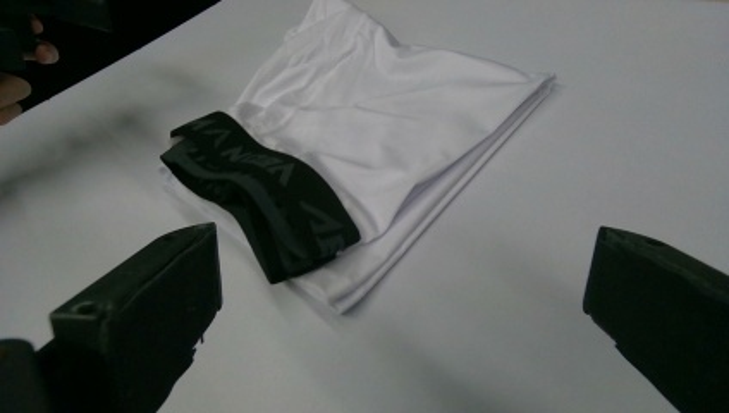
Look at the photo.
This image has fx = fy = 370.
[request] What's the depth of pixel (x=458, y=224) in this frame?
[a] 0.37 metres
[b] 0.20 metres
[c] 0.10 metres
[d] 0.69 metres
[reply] b
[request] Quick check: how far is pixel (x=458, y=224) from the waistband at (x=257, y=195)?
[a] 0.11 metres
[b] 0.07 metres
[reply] a
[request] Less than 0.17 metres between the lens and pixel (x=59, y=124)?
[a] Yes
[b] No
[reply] b
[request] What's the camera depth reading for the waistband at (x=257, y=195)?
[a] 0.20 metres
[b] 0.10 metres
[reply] a
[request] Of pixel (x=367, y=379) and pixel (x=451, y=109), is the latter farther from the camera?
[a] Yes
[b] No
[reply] a
